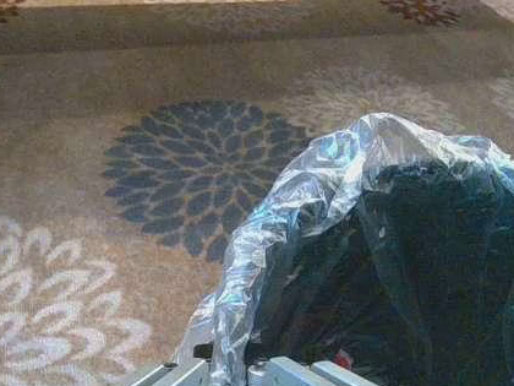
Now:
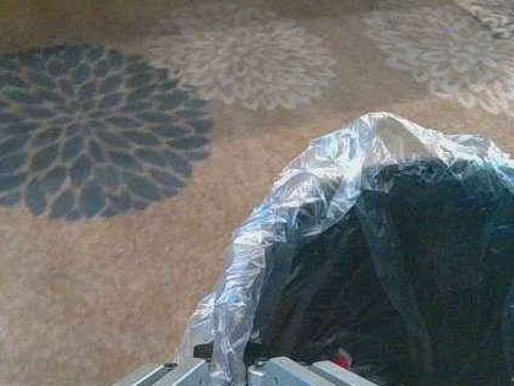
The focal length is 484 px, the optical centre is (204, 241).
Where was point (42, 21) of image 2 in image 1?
[189, 77]
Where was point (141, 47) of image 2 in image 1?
[278, 105]
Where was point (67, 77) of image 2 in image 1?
[215, 130]
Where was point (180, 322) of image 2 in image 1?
hidden
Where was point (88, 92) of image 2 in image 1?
[234, 145]
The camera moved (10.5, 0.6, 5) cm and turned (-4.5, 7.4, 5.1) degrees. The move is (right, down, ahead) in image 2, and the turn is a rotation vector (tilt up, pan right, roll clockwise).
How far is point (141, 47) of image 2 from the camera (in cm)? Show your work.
In image 1: (278, 105)
Lens distortion: small
Corrected for the turn = (278, 105) rotated by (4.5, -7.4, -5.1) degrees = (202, 61)
Parallax in x = 202 - 141 = 61 px
Pixels from centre = 202 - 204 = -2 px
Depth = (focal length * move right - pixels from centre * move ahead) / parallax = (484 * 10.5 - (-2) * 5) / 61 = (5082 - (-10)) / 61 = 5092 / 61 = 83.5 cm
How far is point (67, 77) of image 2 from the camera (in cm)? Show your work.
In image 1: (215, 130)
Lens distortion: small
Corrected for the turn = (215, 130) rotated by (4.5, -7.4, -5.1) degrees = (140, 91)
Parallax in x = 140 - 67 = 73 px
Pixels from centre = 140 - 204 = -64 px
Depth = (focal length * move right - pixels from centre * move ahead) / parallax = (484 * 10.5 - (-64) * 5) / 73 = (5082 - (-320)) / 73 = 5402 / 73 = 74.0 cm
